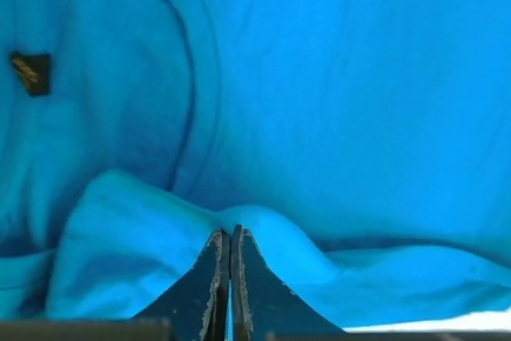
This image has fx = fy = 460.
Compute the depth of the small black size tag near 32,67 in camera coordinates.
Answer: The depth is 18 cm.
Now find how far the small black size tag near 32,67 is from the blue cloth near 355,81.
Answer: approx 20 cm
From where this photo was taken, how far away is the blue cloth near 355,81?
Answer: Looks like 30 cm.
